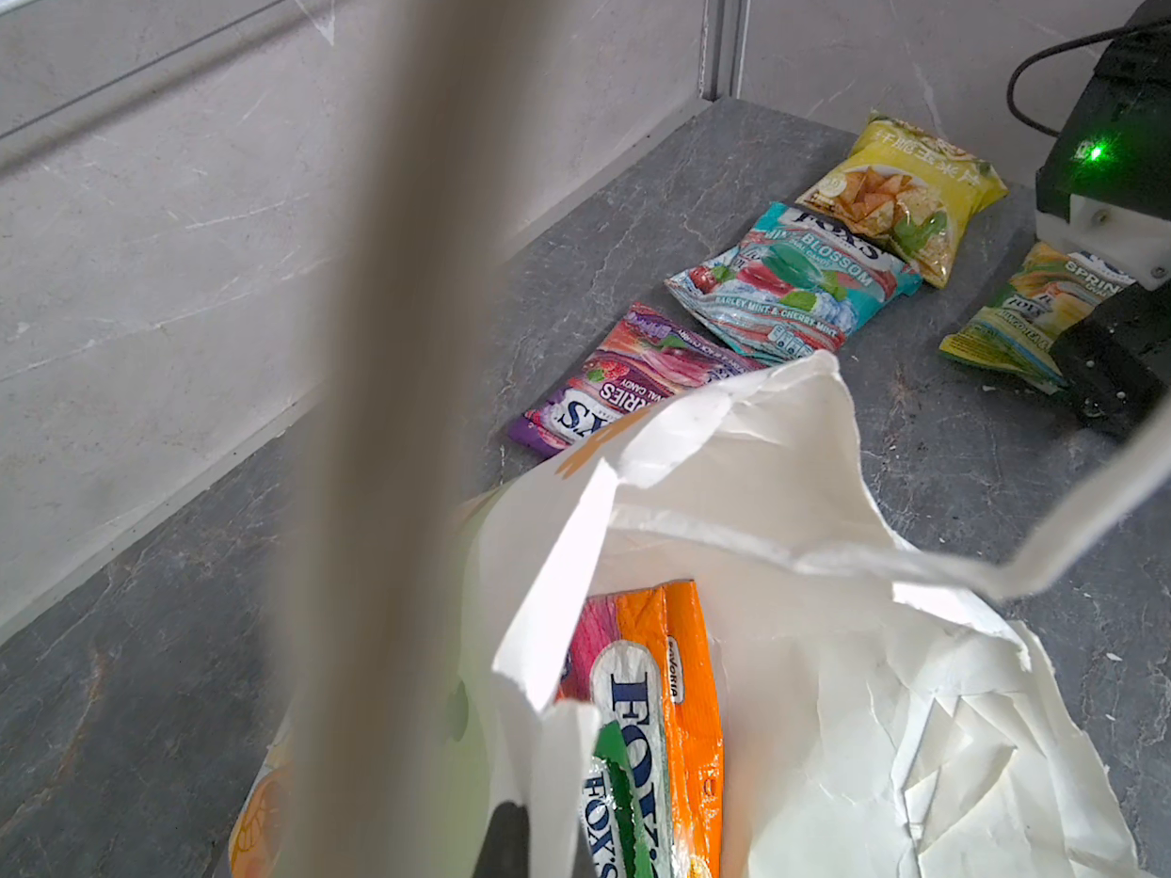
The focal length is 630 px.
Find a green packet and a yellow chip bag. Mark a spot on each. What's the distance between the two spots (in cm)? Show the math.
Green packet: at (1054, 291), depth ≈ 43.5 cm
Yellow chip bag: at (909, 189), depth ≈ 49.2 cm
Difference across the image ≈ 11.2 cm
Depth difference = 49.2 - 43.5 = 5.7 cm
Distance = √(difference across the image² + depth difference²) = √(11.2² + 5.7²) = 12.6 cm
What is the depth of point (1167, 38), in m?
0.245
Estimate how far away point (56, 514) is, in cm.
43.8
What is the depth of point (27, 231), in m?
0.355
